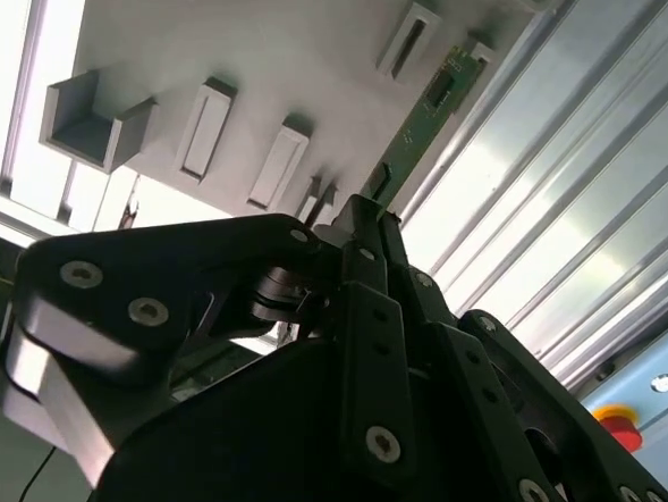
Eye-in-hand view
[request] How far would I have to move to get from the surface at (223, 181) to the surface at (246, 8) in a straight line?
[reply] About 9.7 cm.
[request] For the surface at (90, 248) and the surface at (246, 8), which is farther from the camera?
[reply] The surface at (246, 8).
[request] How far from the camera would you say the surface at (49, 167) is?
[reply] About 29.0 cm.
[request] Is the gap between the camera and the surface at (186, 55) smaller than 39 cm? (Y/N)
[reply] Y.
[request] Out of the surface at (223, 181) and the surface at (389, 53), which is closer in?
[reply] The surface at (389, 53).
[request] What's the camera depth reading for the surface at (254, 125)?
[reply] About 25.9 cm.
[request] The surface at (186, 55) to the surface at (90, 248), how far?
[reply] About 19.5 cm.
